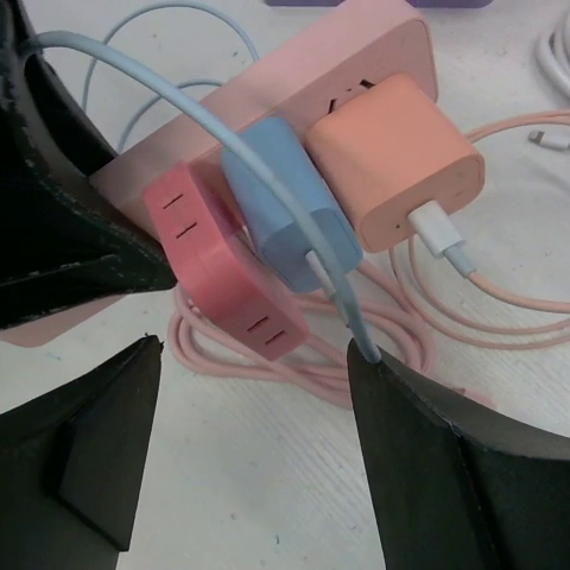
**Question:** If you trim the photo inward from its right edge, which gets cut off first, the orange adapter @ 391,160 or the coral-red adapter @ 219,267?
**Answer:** the orange adapter

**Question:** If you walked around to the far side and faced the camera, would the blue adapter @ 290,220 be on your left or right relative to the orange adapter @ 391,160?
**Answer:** right

